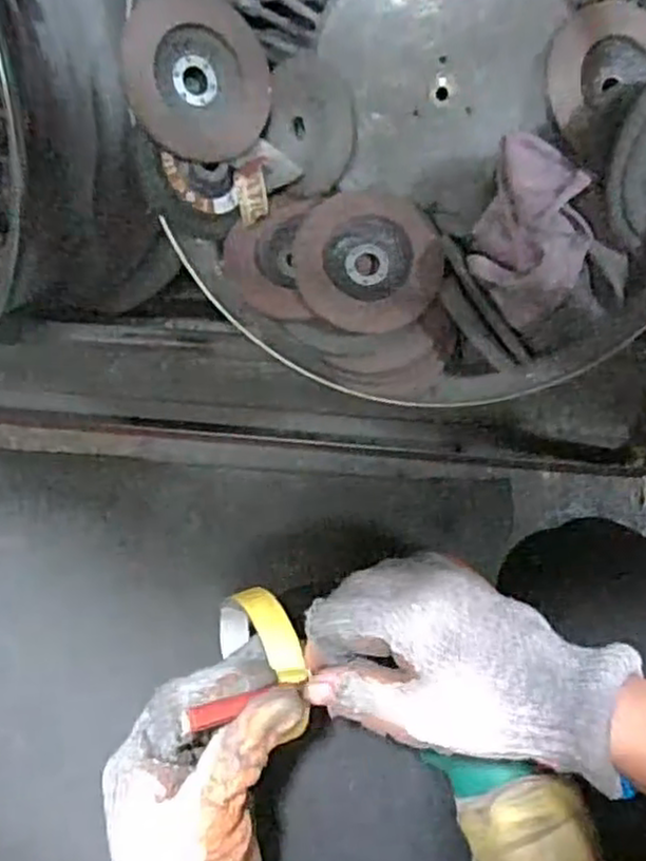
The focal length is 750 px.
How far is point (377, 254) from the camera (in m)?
0.487
